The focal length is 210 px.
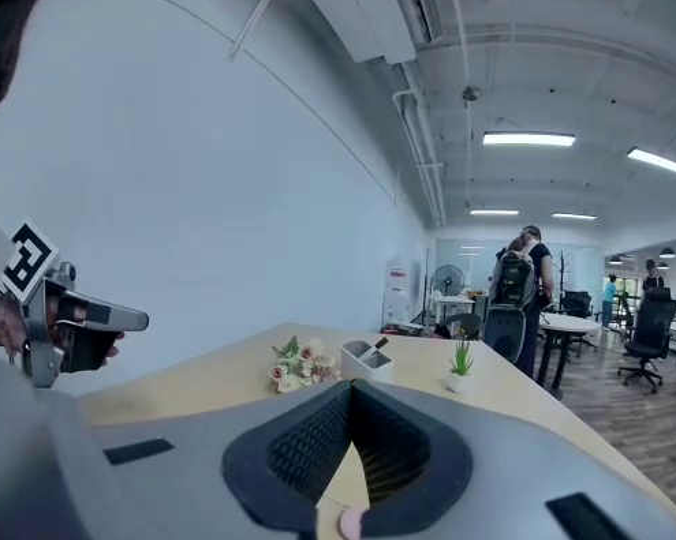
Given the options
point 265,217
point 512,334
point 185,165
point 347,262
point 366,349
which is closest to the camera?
point 366,349

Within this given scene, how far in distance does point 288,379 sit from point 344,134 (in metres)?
1.925

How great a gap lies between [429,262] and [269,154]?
171.78 inches

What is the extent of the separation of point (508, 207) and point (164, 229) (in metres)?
5.927

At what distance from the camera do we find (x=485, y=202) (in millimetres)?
4247

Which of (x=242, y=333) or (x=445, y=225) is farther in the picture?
(x=445, y=225)

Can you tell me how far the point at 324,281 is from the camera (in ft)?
4.819

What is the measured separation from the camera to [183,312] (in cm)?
66.4

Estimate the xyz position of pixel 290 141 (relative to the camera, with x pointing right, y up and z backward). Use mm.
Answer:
(-293, 774, -1121)

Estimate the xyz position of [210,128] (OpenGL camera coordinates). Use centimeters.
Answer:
(-54.2, 60.0, -71.0)

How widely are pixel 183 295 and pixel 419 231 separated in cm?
471.5

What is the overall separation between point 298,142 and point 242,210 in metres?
0.635

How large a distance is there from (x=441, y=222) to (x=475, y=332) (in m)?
3.327

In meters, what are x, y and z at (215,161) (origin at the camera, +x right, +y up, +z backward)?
(-0.521, 0.459, -0.754)

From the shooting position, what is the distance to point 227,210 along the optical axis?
827mm

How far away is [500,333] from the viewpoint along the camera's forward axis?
1.195 meters

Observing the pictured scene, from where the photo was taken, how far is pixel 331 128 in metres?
1.473

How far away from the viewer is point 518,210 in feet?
12.499

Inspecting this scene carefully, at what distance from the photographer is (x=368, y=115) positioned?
208.4 centimetres

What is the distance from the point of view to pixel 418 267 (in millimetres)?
4267

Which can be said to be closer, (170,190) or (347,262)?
(170,190)

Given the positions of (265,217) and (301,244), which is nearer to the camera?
(265,217)

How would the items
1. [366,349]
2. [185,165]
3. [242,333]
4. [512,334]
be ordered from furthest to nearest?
[512,334] > [242,333] > [185,165] > [366,349]
